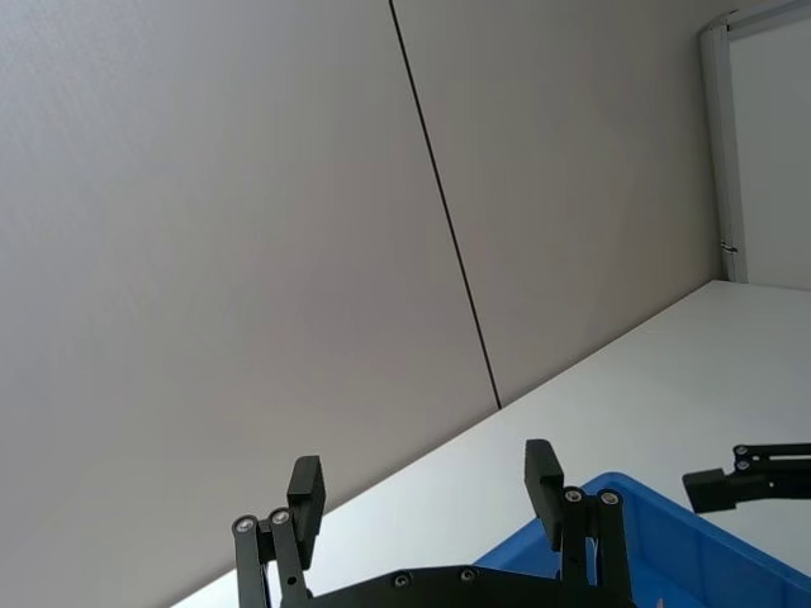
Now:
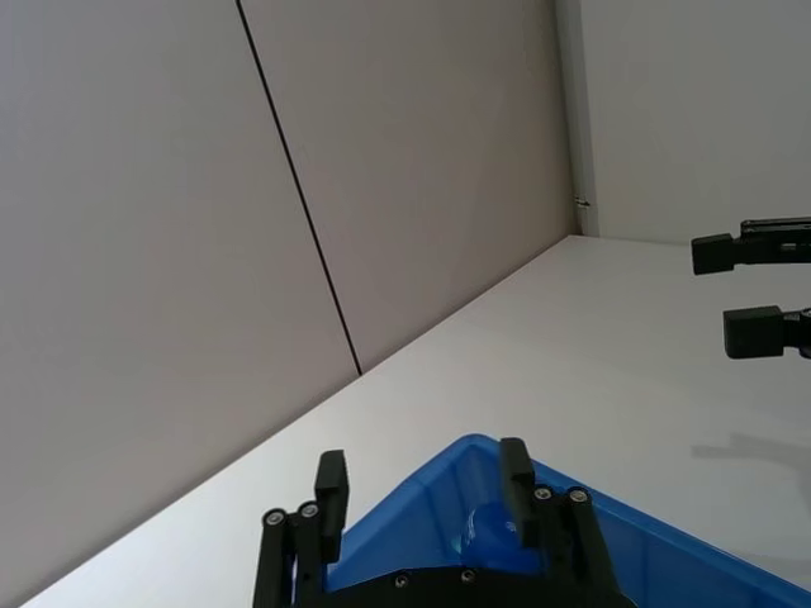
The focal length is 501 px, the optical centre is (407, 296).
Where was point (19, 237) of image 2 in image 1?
[251, 284]
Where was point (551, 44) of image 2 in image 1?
[697, 94]
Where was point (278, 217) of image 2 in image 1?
[435, 266]
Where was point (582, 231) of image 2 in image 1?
[728, 275]
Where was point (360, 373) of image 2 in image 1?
[499, 407]
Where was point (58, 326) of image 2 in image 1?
[271, 352]
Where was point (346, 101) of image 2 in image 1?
[497, 165]
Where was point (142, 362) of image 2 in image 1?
[325, 384]
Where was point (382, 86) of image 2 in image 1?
[528, 149]
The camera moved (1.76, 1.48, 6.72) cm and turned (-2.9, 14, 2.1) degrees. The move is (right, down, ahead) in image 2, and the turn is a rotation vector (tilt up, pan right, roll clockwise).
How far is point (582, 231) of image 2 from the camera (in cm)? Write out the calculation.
Match in image 1: (728, 275)
Lens distortion: small
With the camera's turn undone = (728, 275) rotated by (2.9, -14, -2.1) degrees = (576, 245)
Parallax in y = 245 - 231 = 14 px
Pixels from centre = 245 - 296 = -51 px
Depth = (focal length * move down - pixels from centre * move ahead) / parallax = (501 * 1.48 - (-51) * 6.72) / 14 = (741.48 - (-342.72)) / 14 = 1084.2 / 14 = 77.4 cm
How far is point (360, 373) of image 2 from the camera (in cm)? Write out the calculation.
Match in image 1: (499, 407)
Lens distortion: small
With the camera's turn undone = (499, 407) rotated by (2.9, -14, -2.1) degrees = (379, 378)
Parallax in x = 379 - 360 = 19 px
Pixels from centre = 379 - 407 = -28 px
Depth = (focal length * move right - pixels from centre * move ahead) / parallax = (501 * 1.76 - (-28) * 6.72) / 19 = (881.76 - (-188.16)) / 19 = 1069.92 / 19 = 56.3 cm
